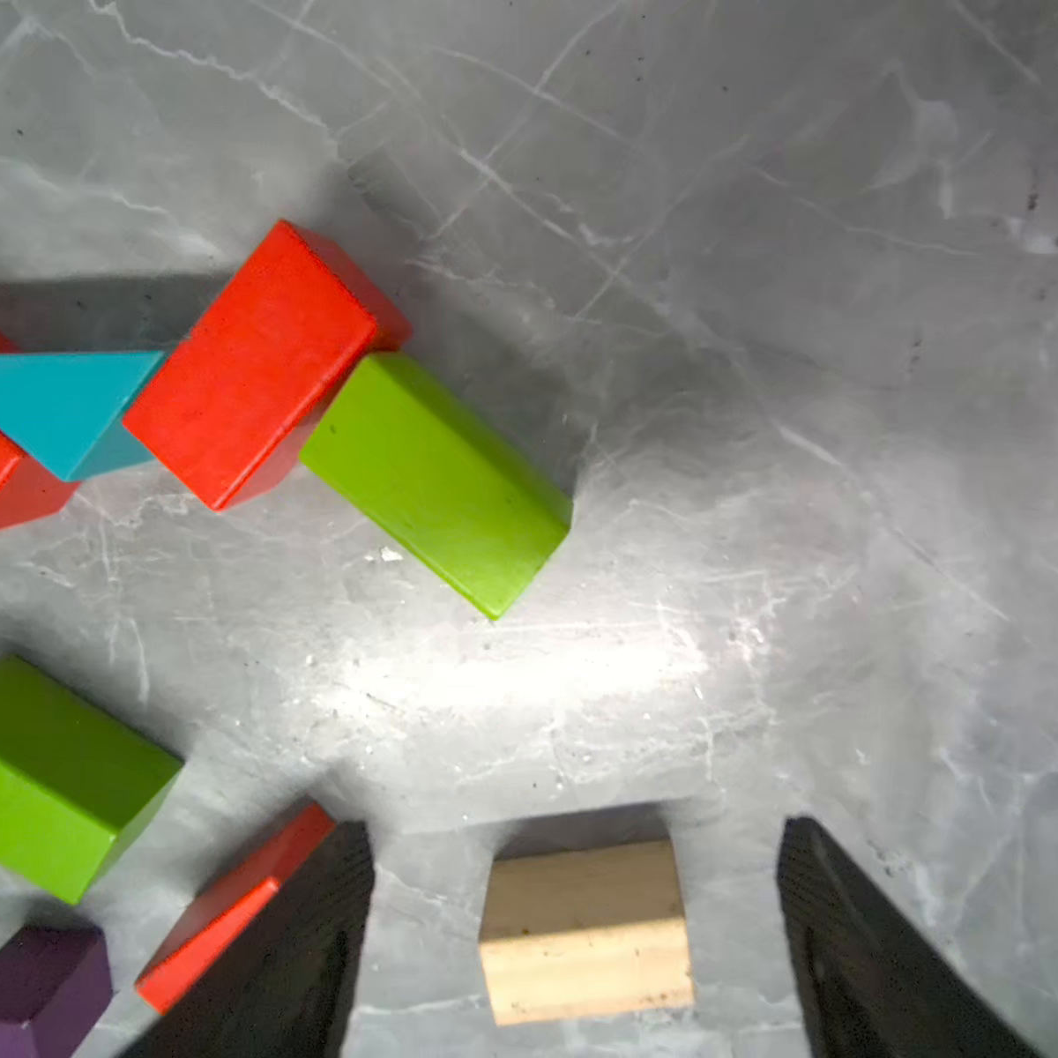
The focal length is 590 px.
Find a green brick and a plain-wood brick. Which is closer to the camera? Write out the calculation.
Green brick: pixel (435, 478), depth: about 13.8 cm
Plain-wood brick: pixel (582, 923), depth: about 17.1 cm
Comparison: 13.8 < 17.1
Closer: green brick
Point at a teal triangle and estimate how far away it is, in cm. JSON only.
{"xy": [53, 402], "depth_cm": 13.6}
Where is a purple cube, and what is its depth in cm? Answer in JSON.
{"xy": [23, 987], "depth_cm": 18.8}
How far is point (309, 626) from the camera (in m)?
0.18
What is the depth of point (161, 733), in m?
0.19
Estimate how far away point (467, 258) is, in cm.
15.6
